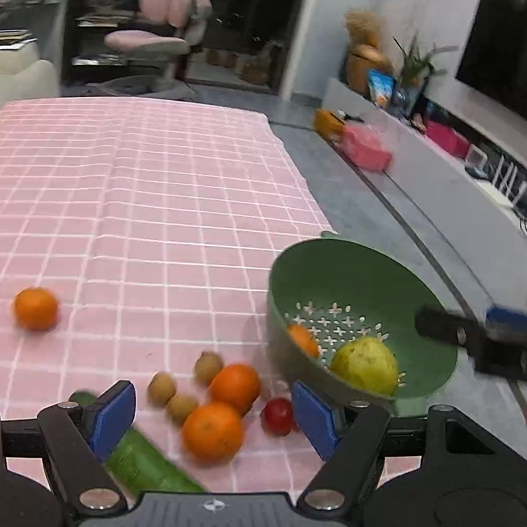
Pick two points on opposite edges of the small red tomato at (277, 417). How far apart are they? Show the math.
Actual size ≈ 3.4 cm
Endpoints: (273, 397), (281, 437)
Size in pixels = sqrt((281 - 273)^2 + (437 - 397)^2) = 41 px
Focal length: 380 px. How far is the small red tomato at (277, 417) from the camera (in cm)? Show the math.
Depth = focal length * actual size / size in pixels = 380 * 3.4 / 41 = 31.5 cm
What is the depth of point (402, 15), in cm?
180.8
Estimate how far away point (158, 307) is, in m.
0.390
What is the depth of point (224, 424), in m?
0.264
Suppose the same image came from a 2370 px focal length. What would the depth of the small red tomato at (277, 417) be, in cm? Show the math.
Depth = focal length * actual size / size in pixels = 2370 * 3.4 / 41 = 196.5 cm
